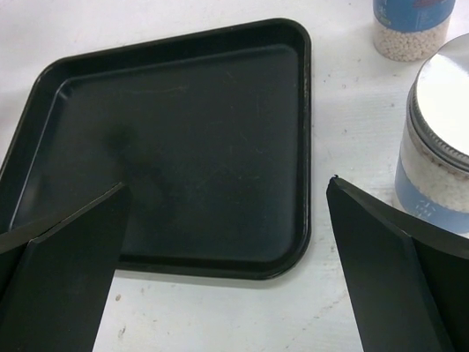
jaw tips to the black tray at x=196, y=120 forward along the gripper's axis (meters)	0.16
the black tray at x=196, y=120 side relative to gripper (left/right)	left
